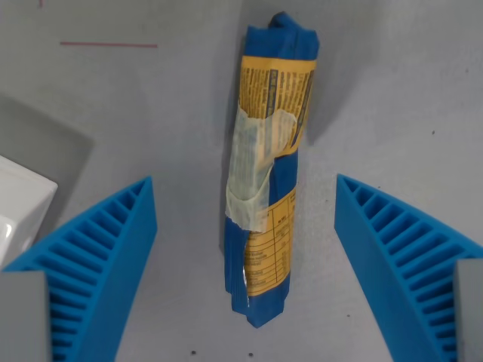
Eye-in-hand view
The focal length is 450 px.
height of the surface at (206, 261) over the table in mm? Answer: approx. 0 mm
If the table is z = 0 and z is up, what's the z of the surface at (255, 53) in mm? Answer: approx. 28 mm
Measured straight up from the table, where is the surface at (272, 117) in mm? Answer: approx. 34 mm
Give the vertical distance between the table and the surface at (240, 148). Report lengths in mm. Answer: approx. 26 mm
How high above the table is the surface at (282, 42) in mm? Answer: approx. 33 mm
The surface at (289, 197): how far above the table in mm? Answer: approx. 19 mm
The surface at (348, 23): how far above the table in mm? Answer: approx. 0 mm
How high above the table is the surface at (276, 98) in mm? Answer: approx. 34 mm
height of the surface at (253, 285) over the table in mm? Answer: approx. 33 mm
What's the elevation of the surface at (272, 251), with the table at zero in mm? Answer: approx. 29 mm
